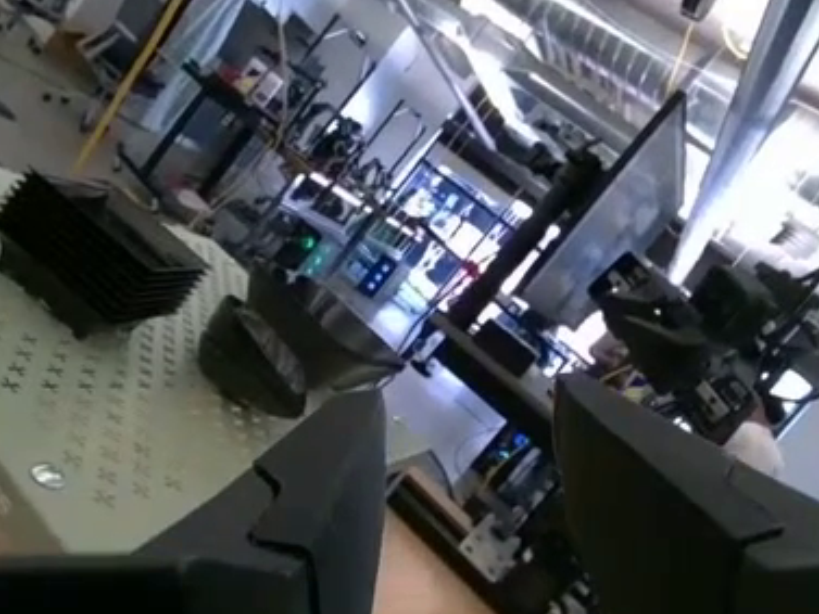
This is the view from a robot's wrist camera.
Prompt: the ribbed square plate at pixel (x=98, y=248) or the teardrop plate at pixel (x=266, y=343) closer to fingers
Response: The ribbed square plate

